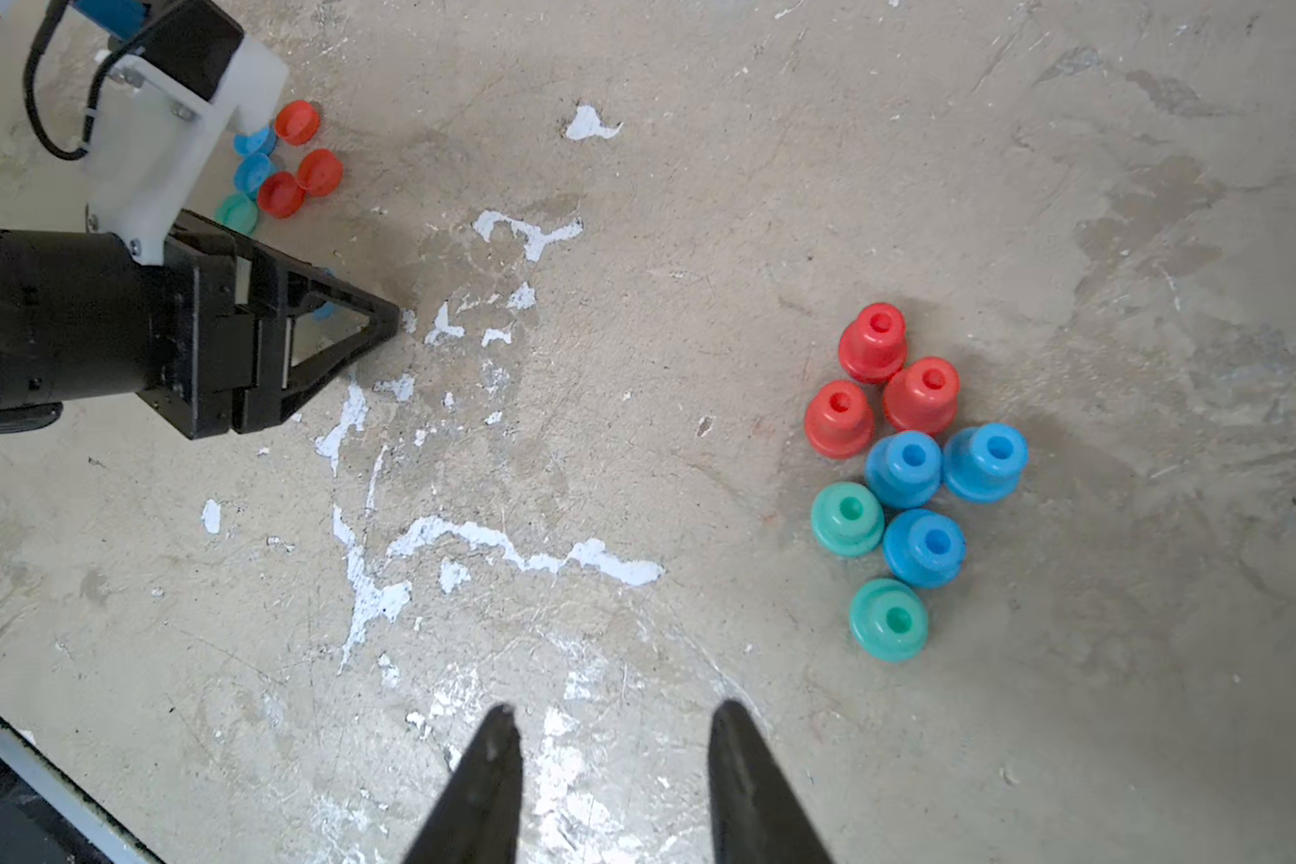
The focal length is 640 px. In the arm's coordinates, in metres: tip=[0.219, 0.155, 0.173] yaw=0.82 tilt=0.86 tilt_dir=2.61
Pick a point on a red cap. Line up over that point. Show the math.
Red cap: pixel (840, 421)
Spot straight below the gripper: (718, 682)
Offset right in the picture ≈ 0.052 m
Offset up in the picture ≈ 0.082 m
Picture right, in the arm's axes = (cos(yaw), sin(yaw)) = (cos(0.82), sin(0.82)) = (0.682, 0.731)
Picture up, in the arm's axes = (-sin(yaw), cos(yaw)) = (-0.731, 0.682)
Move = offset right · picture right + offset up · picture up = 0.052 · (0.682, 0.731) + 0.082 · (-0.731, 0.682) = (-0.024, 0.094) m
Goal = tip + move = (0.219, 0.155) + (-0.024, 0.094) = (0.195, 0.249) m
Length of the move = √((-0.024)² + 0.094²) = 0.097 m
Lined up before the move (within 0.02 m)? 0.097 ≥ 0.02, so no
